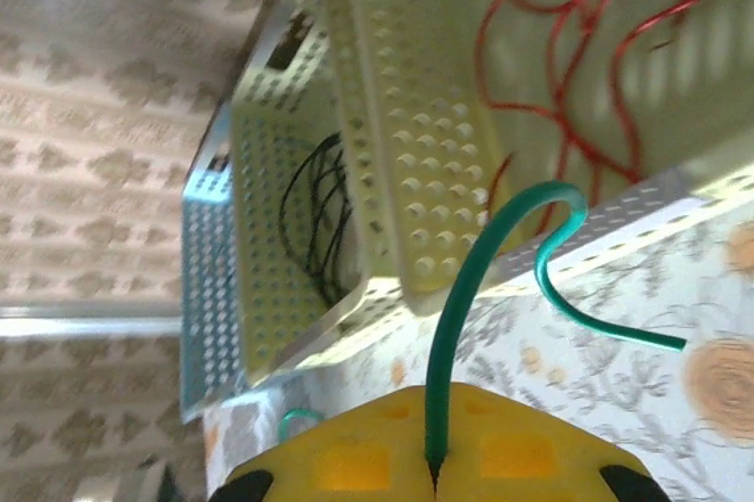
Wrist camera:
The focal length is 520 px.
<question>Which way, up or down in its own camera frame, should the end effector shift to point directly at the basket located at (x=706, y=85)?</question>
<answer>up</answer>
<question>Where does the basket located at (x=706, y=85) sit, left or right, with respect to the gripper?</question>
<answer>right</answer>
<question>How far away along the pointing direction is the basket located at (x=706, y=85) from the gripper fingertips? No need to be exact.</question>
<answer>0.15 metres</answer>
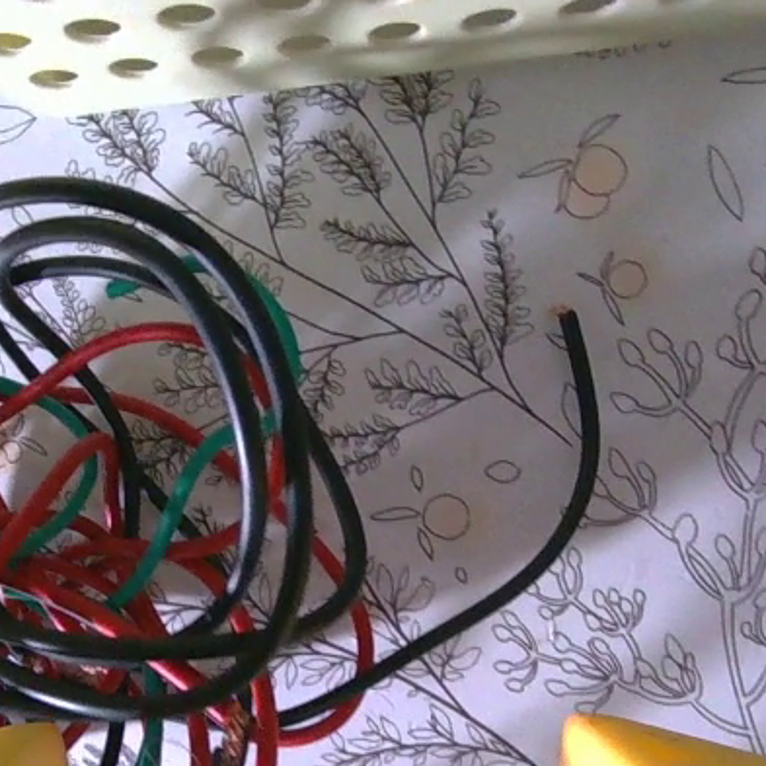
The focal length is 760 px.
<question>Which way, up or down in its own camera frame, should the end effector shift to point directly at the pale yellow basket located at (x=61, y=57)?</question>
<answer>up</answer>
<question>Where does the pale yellow basket sit, left or right, with respect to the gripper?</question>
<answer>left</answer>
<question>How far away along the pointing direction is the pale yellow basket from the gripper fingertips? No need to be exact.</question>
<answer>0.07 metres</answer>
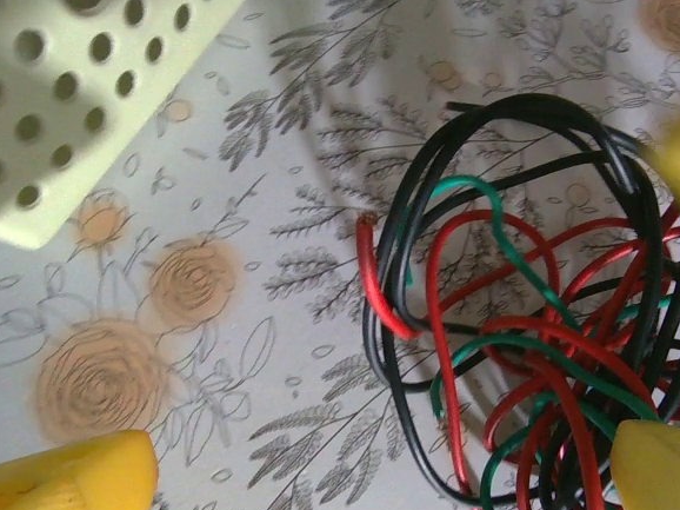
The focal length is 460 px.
<question>Which way, up or down in its own camera frame, should the end effector shift to point directly at the pale yellow basket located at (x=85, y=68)?</question>
<answer>up</answer>
<question>Where does the pale yellow basket sit, left or right, with respect to the gripper?</question>
<answer>left</answer>
<question>How far away along the pointing direction is the pale yellow basket from the gripper fingertips? No need to be exact.</question>
<answer>0.07 metres</answer>
